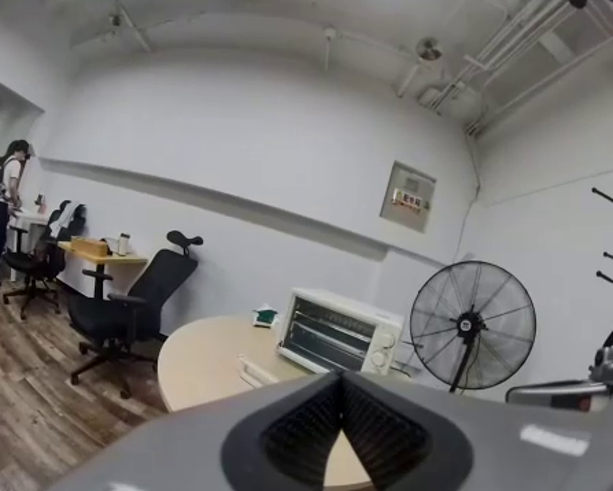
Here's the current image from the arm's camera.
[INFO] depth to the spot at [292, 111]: 1689 millimetres
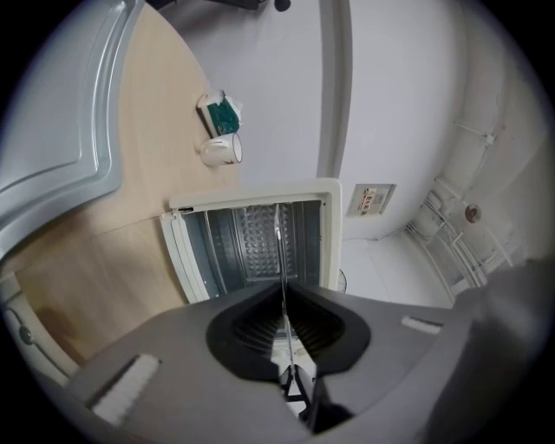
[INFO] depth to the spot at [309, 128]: 869 millimetres
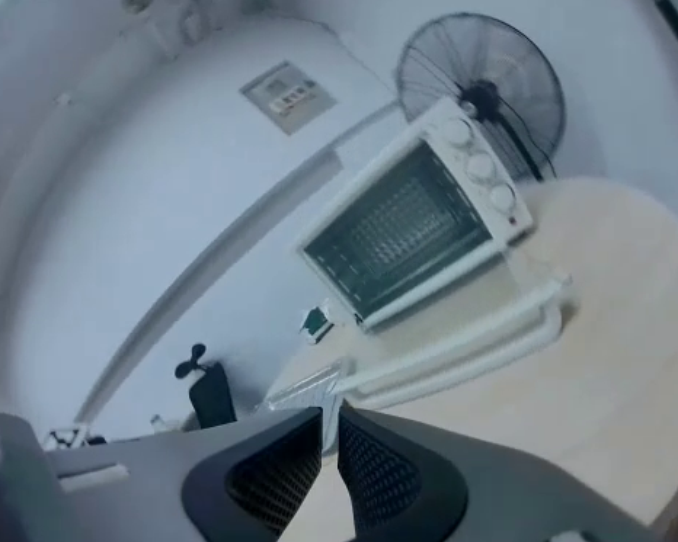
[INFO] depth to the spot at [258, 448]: 57 millimetres
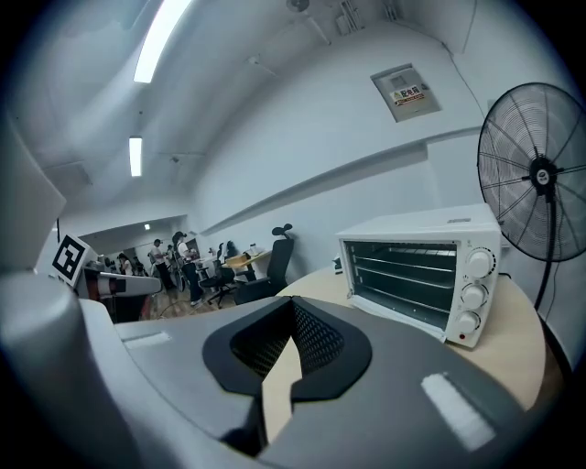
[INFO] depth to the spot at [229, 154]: 1981 millimetres
